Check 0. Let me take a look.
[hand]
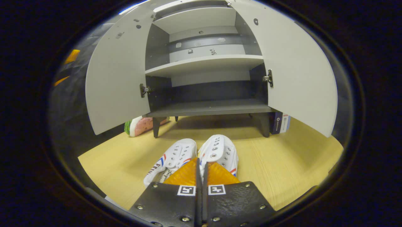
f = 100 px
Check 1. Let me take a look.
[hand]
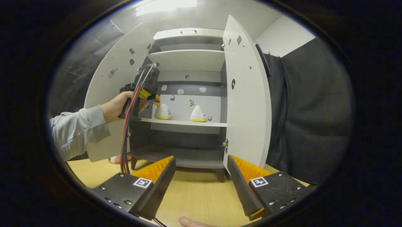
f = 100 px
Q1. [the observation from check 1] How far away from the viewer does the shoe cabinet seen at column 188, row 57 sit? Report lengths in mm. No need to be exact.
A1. 526

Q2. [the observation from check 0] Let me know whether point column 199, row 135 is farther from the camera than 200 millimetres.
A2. yes

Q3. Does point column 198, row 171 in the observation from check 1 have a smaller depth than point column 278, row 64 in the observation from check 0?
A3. no

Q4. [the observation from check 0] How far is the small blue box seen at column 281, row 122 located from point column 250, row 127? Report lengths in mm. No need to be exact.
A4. 158

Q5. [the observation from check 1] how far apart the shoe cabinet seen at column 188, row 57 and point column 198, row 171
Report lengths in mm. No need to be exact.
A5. 789

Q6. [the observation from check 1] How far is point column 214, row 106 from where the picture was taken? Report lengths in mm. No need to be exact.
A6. 680

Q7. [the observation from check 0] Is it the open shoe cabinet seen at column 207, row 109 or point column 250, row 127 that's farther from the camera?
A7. point column 250, row 127

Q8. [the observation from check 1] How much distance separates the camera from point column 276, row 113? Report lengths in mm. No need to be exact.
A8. 798

